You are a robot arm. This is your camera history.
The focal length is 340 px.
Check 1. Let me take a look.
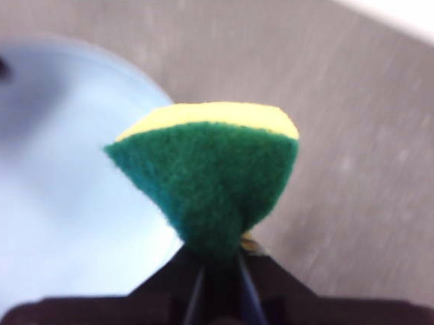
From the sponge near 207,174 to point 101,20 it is 51.4 centimetres.
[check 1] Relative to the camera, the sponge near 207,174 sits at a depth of 9.2 centimetres.
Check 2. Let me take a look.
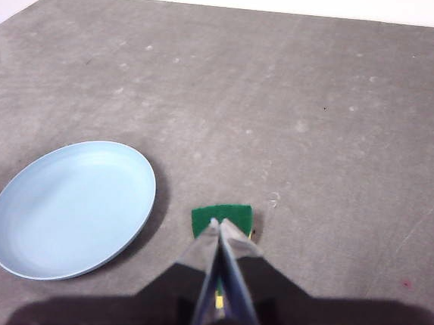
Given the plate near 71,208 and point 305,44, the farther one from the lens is point 305,44.
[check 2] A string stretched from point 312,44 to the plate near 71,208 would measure 50.1 centimetres.
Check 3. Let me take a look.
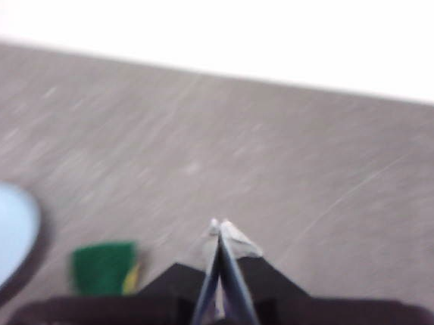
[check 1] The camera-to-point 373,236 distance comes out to 38.9 centimetres.
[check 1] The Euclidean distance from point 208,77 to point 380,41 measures 32.0 centimetres.
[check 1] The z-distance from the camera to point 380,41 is 58.9 centimetres.
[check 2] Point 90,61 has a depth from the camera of 68.1 centimetres.
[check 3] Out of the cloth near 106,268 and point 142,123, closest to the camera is the cloth near 106,268.
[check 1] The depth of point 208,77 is 49.4 centimetres.
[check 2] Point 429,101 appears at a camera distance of 50.3 centimetres.
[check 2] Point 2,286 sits 37.9 centimetres from the camera.
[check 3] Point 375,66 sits 70.7 centimetres from the camera.
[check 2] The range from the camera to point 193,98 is 56.9 centimetres.
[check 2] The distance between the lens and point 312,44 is 64.1 centimetres.
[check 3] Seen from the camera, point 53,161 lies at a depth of 53.2 centimetres.
